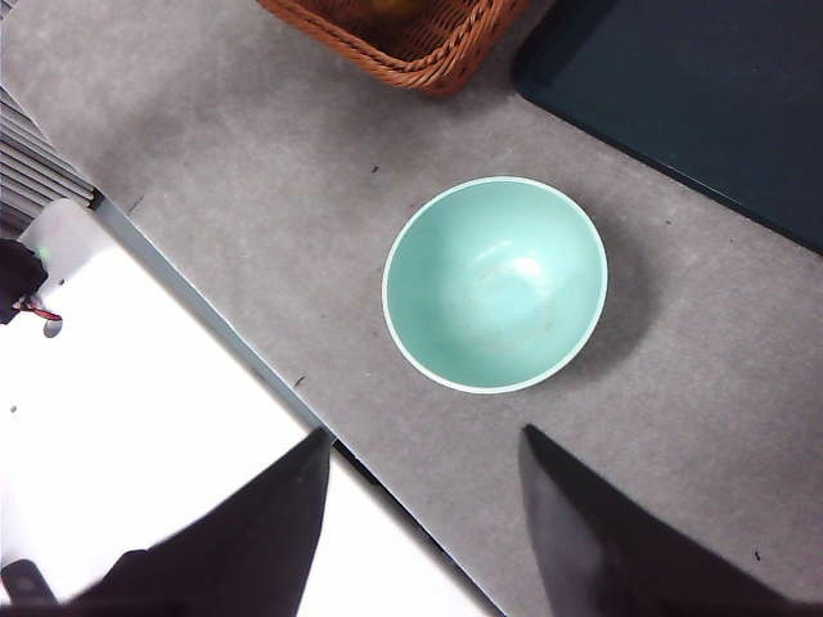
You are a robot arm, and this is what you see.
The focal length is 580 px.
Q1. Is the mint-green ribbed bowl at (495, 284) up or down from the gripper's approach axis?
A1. down

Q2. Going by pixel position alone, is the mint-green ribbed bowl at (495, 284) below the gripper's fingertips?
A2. no

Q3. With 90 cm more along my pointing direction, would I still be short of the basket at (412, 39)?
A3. no

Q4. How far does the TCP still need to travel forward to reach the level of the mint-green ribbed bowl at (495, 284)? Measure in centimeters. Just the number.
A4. 23.7

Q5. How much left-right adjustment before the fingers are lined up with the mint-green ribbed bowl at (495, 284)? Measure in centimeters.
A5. 4.6 to the right

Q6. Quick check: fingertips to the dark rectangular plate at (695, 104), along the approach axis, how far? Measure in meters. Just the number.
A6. 0.268

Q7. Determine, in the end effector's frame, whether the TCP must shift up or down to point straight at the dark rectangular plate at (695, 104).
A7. up

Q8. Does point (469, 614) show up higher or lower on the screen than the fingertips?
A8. lower

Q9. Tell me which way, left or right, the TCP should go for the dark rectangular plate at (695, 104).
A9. right

